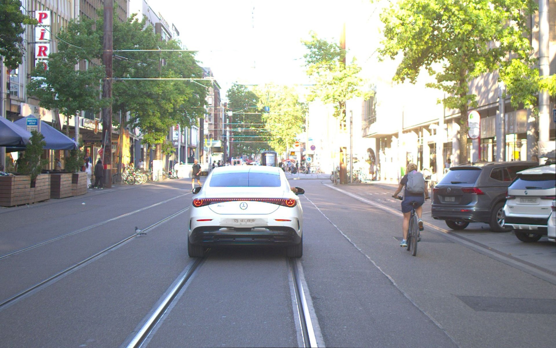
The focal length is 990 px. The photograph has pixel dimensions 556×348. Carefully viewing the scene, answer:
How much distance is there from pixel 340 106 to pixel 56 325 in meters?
66.5

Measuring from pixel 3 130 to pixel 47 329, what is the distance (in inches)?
1027

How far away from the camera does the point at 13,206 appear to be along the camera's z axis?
1229 inches

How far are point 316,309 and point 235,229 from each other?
441 centimetres

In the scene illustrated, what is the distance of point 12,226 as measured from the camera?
23082mm

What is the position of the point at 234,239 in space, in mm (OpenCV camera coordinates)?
(-609, 1013, 14607)

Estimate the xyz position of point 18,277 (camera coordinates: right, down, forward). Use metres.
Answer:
(-3.45, 1.42, 13.32)

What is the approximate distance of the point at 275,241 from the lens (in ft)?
47.9

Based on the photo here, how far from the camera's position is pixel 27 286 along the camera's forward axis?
12.3m

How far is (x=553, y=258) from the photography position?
1750 centimetres

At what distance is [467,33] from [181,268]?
55.7 feet

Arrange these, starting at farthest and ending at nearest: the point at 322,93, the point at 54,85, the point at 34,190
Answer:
1. the point at 322,93
2. the point at 54,85
3. the point at 34,190

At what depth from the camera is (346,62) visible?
7403 cm

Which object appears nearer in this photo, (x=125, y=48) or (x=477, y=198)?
(x=477, y=198)

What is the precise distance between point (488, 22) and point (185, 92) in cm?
4931

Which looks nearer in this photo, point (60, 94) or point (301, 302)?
point (301, 302)

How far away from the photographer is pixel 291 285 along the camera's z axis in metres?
12.5

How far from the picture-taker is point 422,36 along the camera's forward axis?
93.5 feet

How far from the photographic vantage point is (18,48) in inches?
1290

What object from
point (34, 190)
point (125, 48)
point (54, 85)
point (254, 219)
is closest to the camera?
point (254, 219)

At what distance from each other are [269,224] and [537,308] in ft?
15.2

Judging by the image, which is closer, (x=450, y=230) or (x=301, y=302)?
(x=301, y=302)

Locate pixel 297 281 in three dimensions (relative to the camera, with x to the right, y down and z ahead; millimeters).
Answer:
(276, 1430, 12864)
